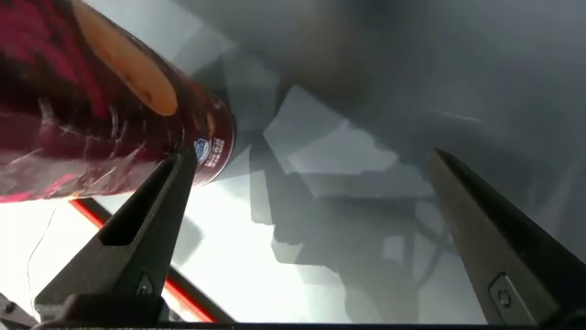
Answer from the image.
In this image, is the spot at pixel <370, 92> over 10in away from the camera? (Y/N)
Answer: N
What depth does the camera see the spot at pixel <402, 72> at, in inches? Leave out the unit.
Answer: 8.1
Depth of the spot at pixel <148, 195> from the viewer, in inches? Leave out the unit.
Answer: 3.7
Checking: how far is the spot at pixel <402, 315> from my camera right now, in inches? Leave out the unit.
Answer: 7.3
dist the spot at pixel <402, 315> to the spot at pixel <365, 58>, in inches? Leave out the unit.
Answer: 6.7
